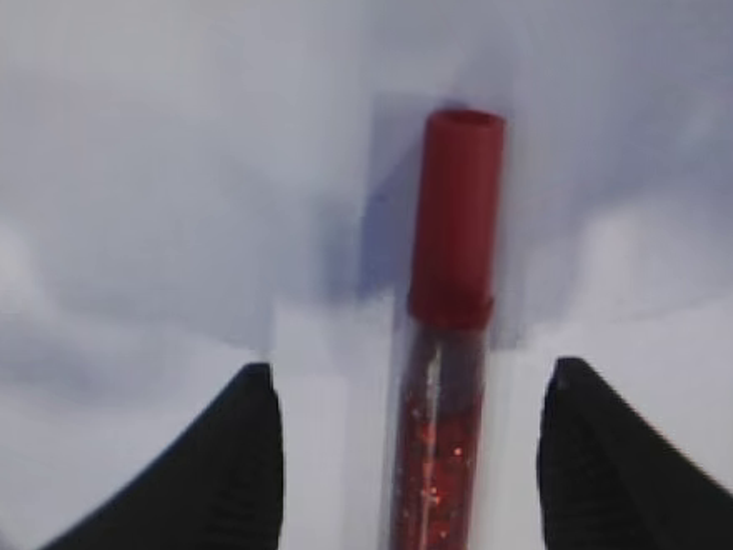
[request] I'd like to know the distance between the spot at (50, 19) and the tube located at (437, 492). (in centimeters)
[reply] 9.9 centimeters
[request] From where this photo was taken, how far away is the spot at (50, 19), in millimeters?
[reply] 127 millimeters
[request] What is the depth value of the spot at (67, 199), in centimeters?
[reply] 13.9 centimeters
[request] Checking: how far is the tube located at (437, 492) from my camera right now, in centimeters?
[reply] 14.3 centimeters
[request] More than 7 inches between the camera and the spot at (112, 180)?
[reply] nope
